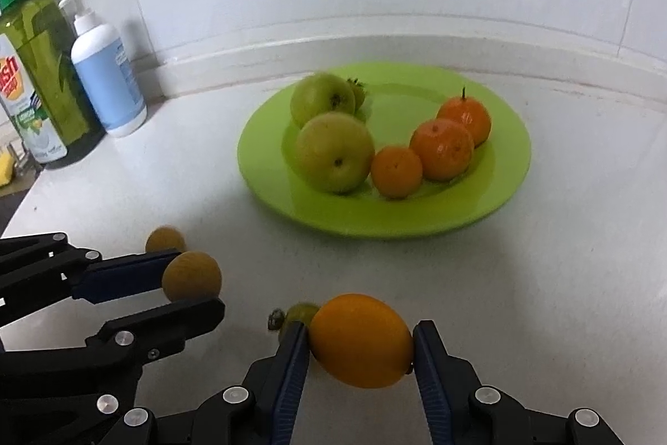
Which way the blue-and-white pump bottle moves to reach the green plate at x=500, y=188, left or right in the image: right.
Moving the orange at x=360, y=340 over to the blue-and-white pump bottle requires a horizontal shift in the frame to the left.
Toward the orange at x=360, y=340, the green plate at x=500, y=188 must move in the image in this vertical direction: down.
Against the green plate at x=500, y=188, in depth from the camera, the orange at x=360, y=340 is closer.
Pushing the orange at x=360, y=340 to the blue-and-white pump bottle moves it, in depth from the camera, farther
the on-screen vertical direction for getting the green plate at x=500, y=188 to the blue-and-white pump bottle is up
